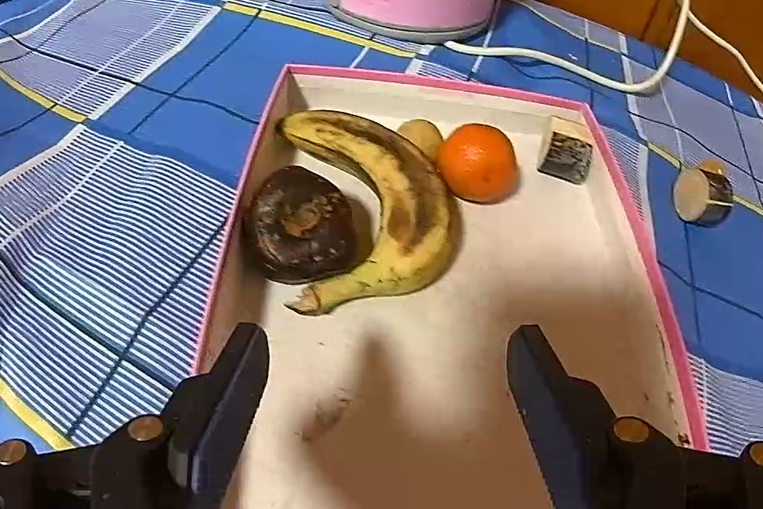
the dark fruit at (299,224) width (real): 4.6 cm
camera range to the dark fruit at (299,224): 19.6 cm
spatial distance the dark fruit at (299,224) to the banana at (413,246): 4.8 cm
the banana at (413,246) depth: 20.1 cm
